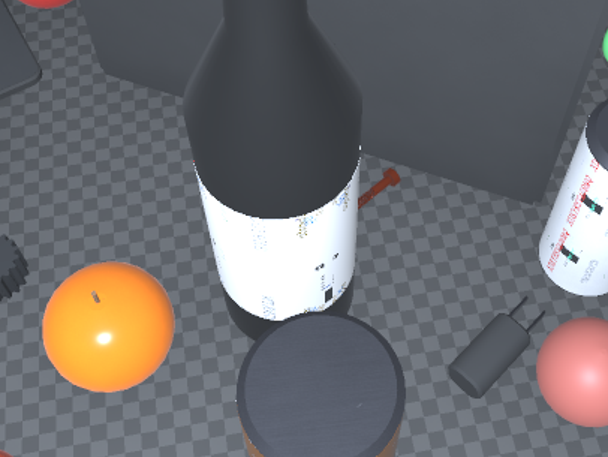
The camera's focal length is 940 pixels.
foreground pick, the spot at pixel (268, 447) vs the spot at pixel (11, 206) = the spot at pixel (268, 447)
the spot at pixel (376, 131) camera range = 57.7 centimeters
camera-to-spot at pixel (559, 283) distance = 54.9 centimeters
the spot at pixel (544, 253) / the spot at pixel (268, 447) distance = 22.4 centimeters
the spot at pixel (327, 122) camera distance = 37.3 centimeters
distance camera to the spot at pixel (396, 408) = 41.2 centimeters
the spot at pixel (544, 253) camera depth = 54.9 centimeters
